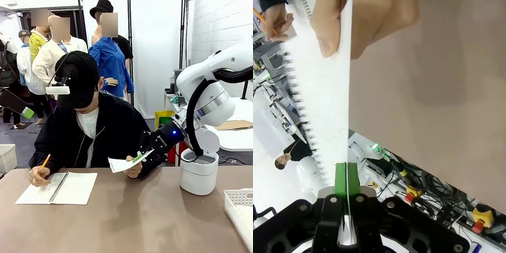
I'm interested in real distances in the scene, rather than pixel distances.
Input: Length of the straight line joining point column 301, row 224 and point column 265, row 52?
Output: The distance is about 80.6 in.
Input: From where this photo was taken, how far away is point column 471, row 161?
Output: Roughly 13.0 in.
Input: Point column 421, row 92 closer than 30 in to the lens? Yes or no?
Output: Yes.
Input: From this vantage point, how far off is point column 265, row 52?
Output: The camera is 63.2 in from point column 265, row 52.
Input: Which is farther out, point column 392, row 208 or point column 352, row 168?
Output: Point column 352, row 168 is more distant.
